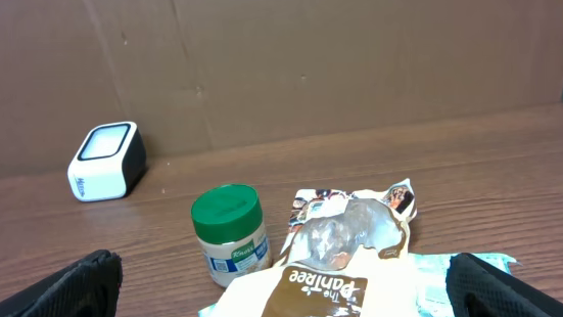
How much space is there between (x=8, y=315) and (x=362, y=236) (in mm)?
295

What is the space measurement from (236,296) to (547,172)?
417 mm

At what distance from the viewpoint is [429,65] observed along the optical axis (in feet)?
1.88

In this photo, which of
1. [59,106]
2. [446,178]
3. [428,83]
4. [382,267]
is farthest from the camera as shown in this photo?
[59,106]

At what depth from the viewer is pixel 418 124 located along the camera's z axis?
60.7 centimetres

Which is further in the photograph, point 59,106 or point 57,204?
point 59,106

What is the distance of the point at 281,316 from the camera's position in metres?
0.24

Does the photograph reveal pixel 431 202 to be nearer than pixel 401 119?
Yes

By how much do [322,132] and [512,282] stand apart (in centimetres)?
57.4

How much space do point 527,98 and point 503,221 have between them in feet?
1.23

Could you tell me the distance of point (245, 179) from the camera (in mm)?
530

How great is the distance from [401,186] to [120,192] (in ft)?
1.40

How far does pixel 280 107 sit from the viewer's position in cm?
62.0

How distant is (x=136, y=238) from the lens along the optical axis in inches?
17.17

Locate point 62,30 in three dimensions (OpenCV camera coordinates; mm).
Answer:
(-376, -221, 569)

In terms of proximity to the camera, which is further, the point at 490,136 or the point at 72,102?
the point at 72,102

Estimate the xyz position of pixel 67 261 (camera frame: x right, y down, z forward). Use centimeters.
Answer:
(-26.3, 12.7, 41.9)

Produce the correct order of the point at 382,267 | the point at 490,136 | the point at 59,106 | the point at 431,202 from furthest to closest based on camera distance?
the point at 59,106
the point at 490,136
the point at 431,202
the point at 382,267

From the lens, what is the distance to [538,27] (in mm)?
539

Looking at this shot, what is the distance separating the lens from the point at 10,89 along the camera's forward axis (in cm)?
62.6

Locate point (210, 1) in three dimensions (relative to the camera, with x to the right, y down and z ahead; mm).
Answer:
(-116, -259, 539)

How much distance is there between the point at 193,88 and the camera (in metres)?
0.61

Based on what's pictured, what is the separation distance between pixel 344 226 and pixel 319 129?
32.1 centimetres
